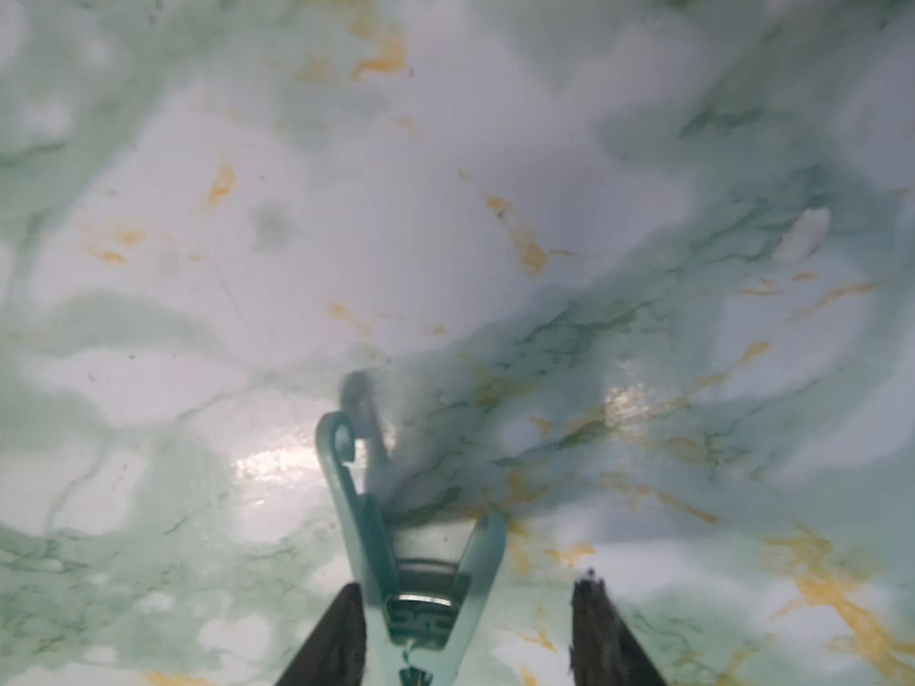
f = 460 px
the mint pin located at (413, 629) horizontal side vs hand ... left
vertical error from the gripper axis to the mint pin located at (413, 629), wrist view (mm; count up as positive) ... -19
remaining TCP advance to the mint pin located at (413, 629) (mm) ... 8
